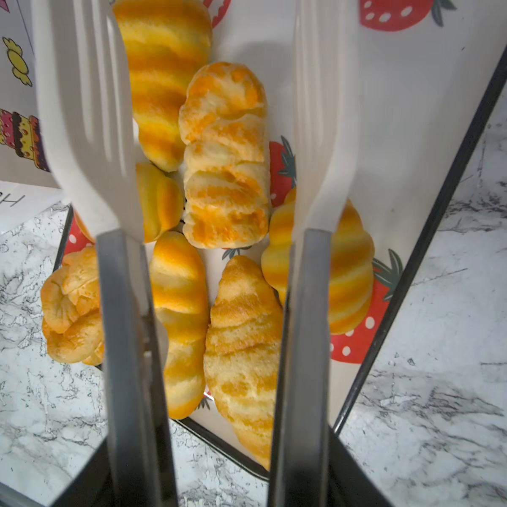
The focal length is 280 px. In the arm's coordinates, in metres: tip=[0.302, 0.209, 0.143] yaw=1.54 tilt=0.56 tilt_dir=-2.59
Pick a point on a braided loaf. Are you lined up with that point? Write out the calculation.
Braided loaf: at (226, 167)
Spot straight below the gripper: (267, 326)
Offset right in the picture ≈ -0.025 m
Offset up in the picture ≈ 0.095 m
Picture right, in the arm's axes = (cos(yaw), sin(yaw)) = (cos(1.54), sin(1.54)) = (0.031, 1.000)
Picture up, in the arm's axes = (-sin(yaw), cos(yaw)) = (-1.000, 0.031)
Move = offset right × picture right + offset up × picture up = -0.025 × (0.031, 1.000) + 0.095 × (-1.000, 0.031) = (-0.096, -0.022) m
New position = tip + move = (0.302, 0.209) + (-0.096, -0.022) = (0.206, 0.187) m
Length of the move = √((-0.096)² + (-0.022)²) = 0.098 m
Lined up (within 0.02 m)? 0.098 ≥ 0.02, so no
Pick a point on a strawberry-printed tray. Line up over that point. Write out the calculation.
Strawberry-printed tray: at (423, 110)
Spot straight below the gripper: (267, 326)
Offset right in the picture ≈ 0.095 m
Offset up in the picture ≈ 0.129 m
Picture right, in the arm's axes = (cos(yaw), sin(yaw)) = (cos(1.54), sin(1.54)) = (0.031, 1.000)
Picture up, in the arm's axes = (-sin(yaw), cos(yaw)) = (-1.000, 0.031)
Move = offset right × picture right + offset up × picture up = 0.095 × (0.031, 1.000) + 0.129 × (-1.000, 0.031) = (-0.126, 0.099) m
New position = tip + move = (0.302, 0.209) + (-0.126, 0.099) = (0.176, 0.308) m
Length of the move = √((-0.126)² + 0.099²) = 0.160 m
Lined up before the move (within 0.02 m)? 0.160 ≥ 0.02, so no
